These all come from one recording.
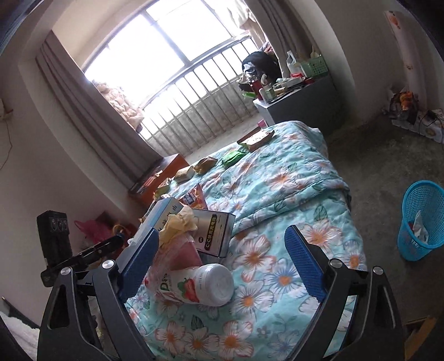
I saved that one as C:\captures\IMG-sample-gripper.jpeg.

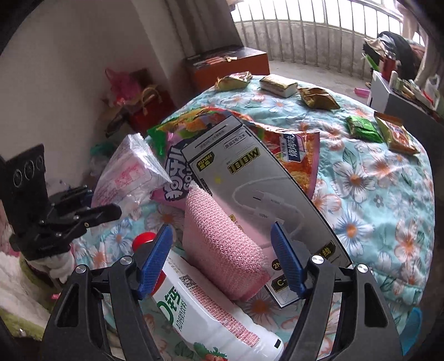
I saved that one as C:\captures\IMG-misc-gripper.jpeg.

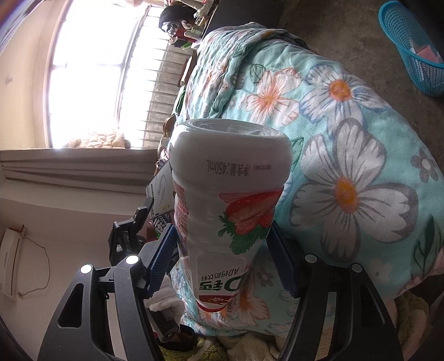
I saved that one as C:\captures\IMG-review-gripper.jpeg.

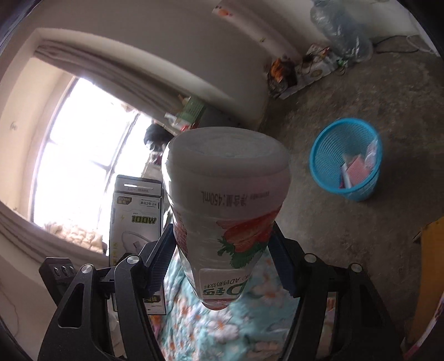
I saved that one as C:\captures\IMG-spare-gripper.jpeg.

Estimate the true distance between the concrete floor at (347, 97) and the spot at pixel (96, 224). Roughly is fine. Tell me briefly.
Just about 320 centimetres.
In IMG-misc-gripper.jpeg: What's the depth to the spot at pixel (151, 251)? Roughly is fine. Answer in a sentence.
That's 9 centimetres.
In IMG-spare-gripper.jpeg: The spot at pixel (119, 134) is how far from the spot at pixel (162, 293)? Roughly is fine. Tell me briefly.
Around 253 centimetres.
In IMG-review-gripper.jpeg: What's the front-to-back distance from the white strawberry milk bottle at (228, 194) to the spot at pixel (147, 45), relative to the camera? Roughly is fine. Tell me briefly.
Roughly 142 centimetres farther from the camera.
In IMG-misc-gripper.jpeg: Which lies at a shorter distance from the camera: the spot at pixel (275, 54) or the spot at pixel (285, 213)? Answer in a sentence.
I'd say the spot at pixel (285, 213).
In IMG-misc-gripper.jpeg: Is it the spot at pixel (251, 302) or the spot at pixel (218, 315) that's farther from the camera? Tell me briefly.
The spot at pixel (251, 302).
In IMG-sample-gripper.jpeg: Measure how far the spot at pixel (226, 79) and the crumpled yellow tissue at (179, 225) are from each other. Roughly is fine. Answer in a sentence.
It comes to 232 centimetres.
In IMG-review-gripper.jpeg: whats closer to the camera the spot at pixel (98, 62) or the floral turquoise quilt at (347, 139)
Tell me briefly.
Should be the floral turquoise quilt at (347, 139).
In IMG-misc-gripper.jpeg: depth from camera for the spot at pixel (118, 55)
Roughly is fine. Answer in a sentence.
The camera is 88 centimetres from the spot at pixel (118, 55).
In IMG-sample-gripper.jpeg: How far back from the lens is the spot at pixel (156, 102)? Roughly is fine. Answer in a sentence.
It's 217 centimetres away.
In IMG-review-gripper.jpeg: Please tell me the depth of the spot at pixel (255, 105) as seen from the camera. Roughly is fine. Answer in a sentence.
The camera is 16 centimetres from the spot at pixel (255, 105).
